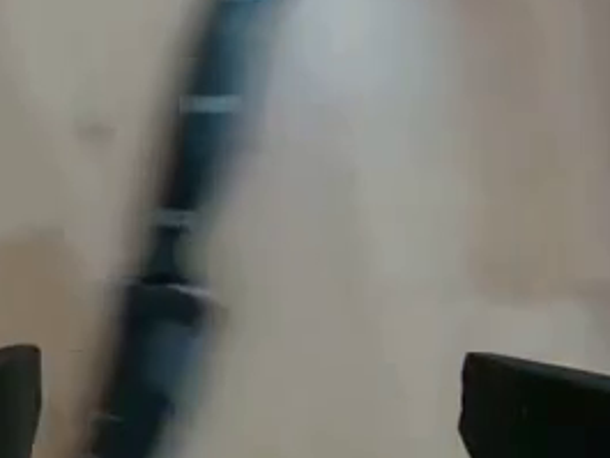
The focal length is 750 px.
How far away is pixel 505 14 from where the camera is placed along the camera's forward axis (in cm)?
26.4

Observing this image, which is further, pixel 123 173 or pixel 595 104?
pixel 595 104

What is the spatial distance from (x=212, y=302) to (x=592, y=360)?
14.0cm

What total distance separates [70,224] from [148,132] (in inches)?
1.54

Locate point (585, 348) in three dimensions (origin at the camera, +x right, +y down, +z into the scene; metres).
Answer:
(0.098, 0.043, 0.285)

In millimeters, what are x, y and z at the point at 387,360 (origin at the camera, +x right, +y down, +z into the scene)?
(28, 46, 267)

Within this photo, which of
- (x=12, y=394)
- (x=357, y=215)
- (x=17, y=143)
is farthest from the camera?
(x=357, y=215)

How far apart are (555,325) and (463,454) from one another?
0.185 feet

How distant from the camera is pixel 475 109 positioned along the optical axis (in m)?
0.265

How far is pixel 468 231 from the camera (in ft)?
0.883

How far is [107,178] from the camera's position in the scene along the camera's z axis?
0.772ft

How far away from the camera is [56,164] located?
0.231m

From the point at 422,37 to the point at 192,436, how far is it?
0.154 m

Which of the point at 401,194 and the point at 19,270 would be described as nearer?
the point at 19,270

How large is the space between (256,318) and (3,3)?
130 millimetres

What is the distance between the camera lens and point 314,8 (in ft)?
0.809

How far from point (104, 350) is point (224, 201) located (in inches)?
2.50

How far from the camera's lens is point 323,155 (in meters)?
0.253

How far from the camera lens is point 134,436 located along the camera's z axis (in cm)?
23.7

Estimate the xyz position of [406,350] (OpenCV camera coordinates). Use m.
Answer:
(0.034, 0.043, 0.268)

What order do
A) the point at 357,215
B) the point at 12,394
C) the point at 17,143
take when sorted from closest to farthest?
1. the point at 12,394
2. the point at 17,143
3. the point at 357,215

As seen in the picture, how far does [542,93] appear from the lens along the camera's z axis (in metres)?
0.270
